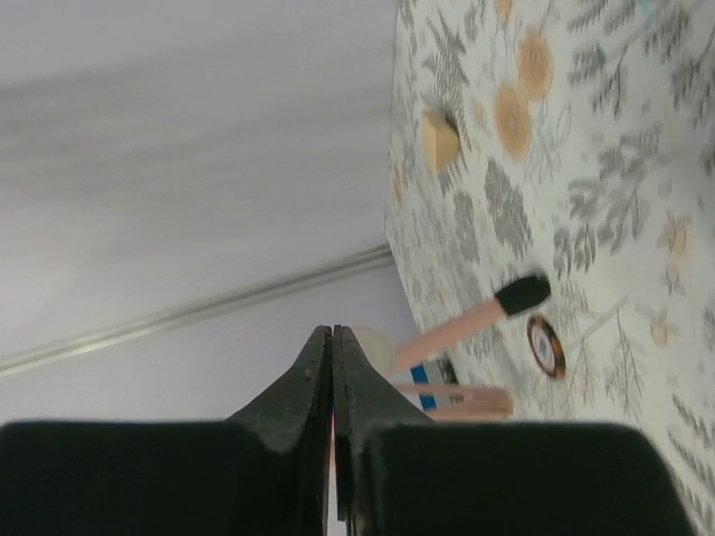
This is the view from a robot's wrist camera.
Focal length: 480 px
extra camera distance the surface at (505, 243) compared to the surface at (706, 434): 5.5in.
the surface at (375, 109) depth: 20.8in.
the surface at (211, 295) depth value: 35.4in.
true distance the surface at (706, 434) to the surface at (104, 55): 16.4in.
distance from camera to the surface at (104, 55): 13.7in.
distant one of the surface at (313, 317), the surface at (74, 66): The surface at (313, 317).
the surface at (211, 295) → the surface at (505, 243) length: 27.3in.
